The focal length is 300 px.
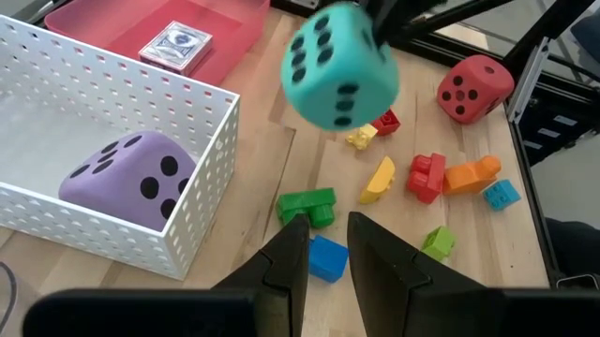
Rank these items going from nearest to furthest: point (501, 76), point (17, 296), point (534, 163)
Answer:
1. point (17, 296)
2. point (501, 76)
3. point (534, 163)

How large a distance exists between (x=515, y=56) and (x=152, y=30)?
0.647m

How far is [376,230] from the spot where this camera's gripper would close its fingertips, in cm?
2.4

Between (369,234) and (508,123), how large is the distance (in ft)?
1.950

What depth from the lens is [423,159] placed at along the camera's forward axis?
41.3 centimetres

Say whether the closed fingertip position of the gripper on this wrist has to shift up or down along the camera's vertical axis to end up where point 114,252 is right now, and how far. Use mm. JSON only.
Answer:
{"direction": "down", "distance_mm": 50}

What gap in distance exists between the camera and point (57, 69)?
0.967ft

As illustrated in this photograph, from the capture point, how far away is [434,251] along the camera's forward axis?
343 millimetres

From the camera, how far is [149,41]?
1.499 ft

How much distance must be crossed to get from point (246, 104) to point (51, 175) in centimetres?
24.0

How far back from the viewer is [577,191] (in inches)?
56.55

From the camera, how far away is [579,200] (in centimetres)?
140.2

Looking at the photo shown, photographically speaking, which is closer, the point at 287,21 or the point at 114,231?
the point at 114,231

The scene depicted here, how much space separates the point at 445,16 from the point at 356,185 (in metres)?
0.377

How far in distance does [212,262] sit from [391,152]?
287 mm

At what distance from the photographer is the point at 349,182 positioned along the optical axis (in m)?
0.400

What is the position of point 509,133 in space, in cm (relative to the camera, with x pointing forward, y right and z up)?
(53.2, 36.6, 6.7)

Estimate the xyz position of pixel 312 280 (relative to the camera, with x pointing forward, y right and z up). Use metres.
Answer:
(0.320, 0.011, -0.115)

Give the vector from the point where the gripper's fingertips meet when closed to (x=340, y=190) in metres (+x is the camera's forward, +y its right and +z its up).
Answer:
(0.280, 0.039, -0.005)

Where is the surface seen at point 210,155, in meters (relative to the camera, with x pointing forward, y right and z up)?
(0.240, -0.073, 0.012)

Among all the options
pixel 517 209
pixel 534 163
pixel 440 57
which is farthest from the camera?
pixel 534 163

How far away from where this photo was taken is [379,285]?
0.074 metres

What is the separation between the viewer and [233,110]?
26.7cm

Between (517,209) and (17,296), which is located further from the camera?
(517,209)

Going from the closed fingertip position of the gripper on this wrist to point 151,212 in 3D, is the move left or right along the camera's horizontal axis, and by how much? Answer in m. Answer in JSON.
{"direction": "left", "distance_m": 0.127}

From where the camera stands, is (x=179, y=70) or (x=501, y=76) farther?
(x=501, y=76)

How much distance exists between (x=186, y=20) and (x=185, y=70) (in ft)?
0.463
